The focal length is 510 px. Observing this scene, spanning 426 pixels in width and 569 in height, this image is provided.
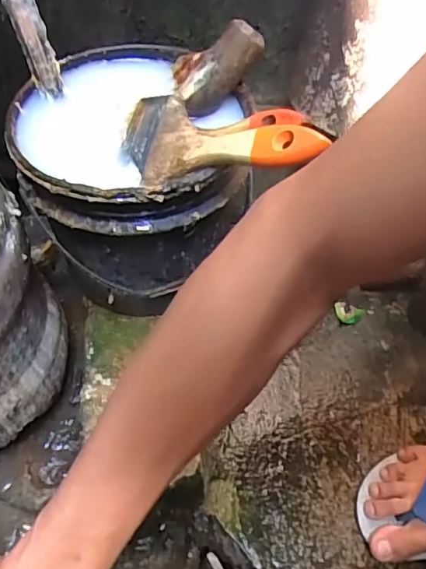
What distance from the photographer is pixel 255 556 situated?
0.467m

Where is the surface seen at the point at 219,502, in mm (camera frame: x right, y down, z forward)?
(6, 209, 487)

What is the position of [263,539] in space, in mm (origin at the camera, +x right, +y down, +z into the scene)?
(47, 238, 475)

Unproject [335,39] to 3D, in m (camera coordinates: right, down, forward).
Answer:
(0.104, -0.209, 0.447)

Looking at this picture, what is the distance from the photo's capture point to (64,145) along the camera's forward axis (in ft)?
1.352

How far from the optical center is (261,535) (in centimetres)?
47.7

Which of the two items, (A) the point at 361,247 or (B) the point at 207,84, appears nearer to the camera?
(A) the point at 361,247

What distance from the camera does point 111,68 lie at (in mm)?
475

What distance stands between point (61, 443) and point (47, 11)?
47.0cm

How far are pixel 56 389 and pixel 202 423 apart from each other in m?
0.349

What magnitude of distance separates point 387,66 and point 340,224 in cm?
28.2

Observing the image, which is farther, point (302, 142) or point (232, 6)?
point (232, 6)

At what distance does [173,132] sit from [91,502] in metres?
0.261

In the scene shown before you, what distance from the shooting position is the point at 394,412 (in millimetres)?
565

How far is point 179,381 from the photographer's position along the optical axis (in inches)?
9.99

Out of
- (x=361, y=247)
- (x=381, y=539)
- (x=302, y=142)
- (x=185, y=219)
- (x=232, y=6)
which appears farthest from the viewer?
(x=232, y=6)

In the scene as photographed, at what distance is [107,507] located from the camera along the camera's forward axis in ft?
0.860

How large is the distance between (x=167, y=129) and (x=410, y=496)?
39.6 centimetres

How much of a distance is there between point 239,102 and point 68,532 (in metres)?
0.351

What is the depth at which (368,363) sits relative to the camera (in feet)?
1.934

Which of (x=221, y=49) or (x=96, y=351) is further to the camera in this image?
(x=96, y=351)

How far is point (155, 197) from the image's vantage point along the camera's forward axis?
36.2cm

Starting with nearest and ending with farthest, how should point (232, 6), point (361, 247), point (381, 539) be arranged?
1. point (361, 247)
2. point (381, 539)
3. point (232, 6)
